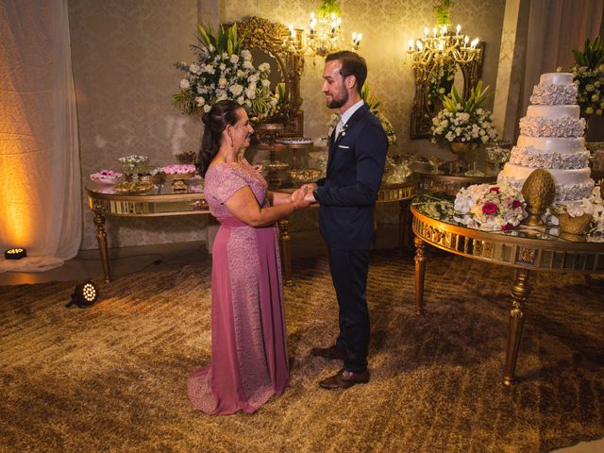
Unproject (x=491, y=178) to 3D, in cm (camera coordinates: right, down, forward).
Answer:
(213, -54, 545)

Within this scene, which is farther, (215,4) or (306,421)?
(215,4)

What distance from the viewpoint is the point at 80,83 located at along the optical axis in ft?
18.5

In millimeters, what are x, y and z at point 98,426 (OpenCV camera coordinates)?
(-1194, 1171, 2846)

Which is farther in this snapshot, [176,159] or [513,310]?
[176,159]

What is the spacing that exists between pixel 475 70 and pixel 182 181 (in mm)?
4954

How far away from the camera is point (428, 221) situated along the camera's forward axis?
343cm

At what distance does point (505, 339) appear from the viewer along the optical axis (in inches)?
154

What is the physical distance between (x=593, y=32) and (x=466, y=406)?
5.81 m

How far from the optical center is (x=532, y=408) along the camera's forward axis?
3.01 meters

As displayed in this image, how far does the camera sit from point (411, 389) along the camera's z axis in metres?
3.22

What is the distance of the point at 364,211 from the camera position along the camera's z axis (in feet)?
9.55

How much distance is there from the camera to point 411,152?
7473mm

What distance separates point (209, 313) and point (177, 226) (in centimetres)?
240

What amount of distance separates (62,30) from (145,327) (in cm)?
356

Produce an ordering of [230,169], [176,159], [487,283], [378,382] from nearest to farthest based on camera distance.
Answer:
[230,169] < [378,382] < [487,283] < [176,159]

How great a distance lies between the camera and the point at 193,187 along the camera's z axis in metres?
4.73

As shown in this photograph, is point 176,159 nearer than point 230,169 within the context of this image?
No

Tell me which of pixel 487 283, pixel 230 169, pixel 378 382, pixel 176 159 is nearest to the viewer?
pixel 230 169

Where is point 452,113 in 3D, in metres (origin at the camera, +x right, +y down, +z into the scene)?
(1.77, -1.32, 5.70)

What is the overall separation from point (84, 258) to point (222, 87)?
2861mm

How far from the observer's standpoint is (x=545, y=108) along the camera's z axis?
3.43 metres

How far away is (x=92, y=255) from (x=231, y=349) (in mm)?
3854
